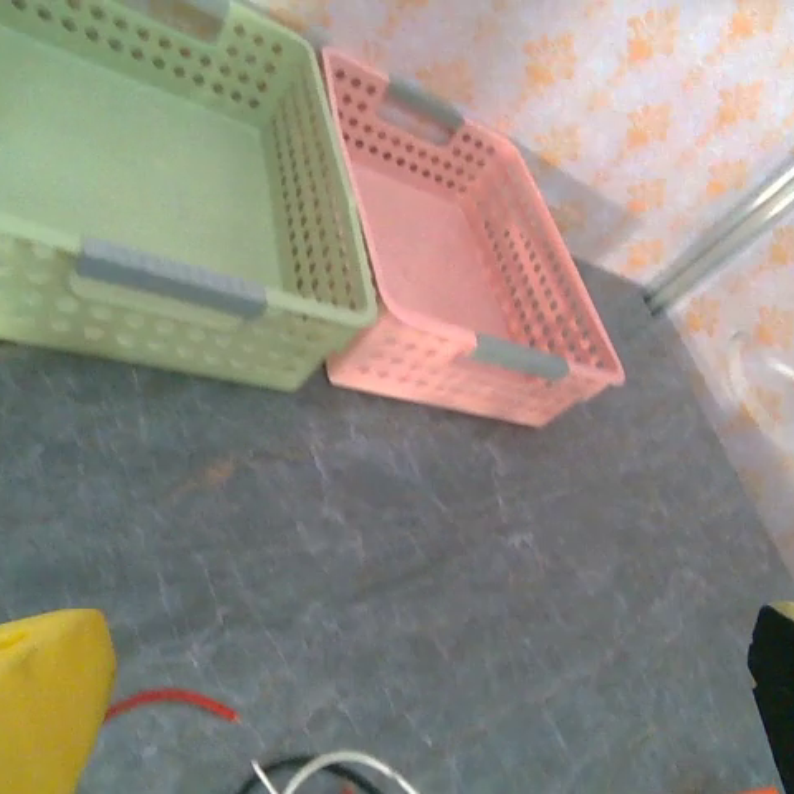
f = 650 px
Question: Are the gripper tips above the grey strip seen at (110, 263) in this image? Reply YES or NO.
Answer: NO.

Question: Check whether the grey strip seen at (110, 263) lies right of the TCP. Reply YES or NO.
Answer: NO.

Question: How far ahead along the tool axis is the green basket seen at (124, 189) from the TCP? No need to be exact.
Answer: 35 centimetres.

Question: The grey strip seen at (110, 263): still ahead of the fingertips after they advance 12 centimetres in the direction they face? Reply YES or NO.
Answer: YES.

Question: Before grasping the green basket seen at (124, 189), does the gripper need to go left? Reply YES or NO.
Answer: YES.

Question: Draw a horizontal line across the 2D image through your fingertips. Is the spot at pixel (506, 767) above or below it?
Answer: Below.

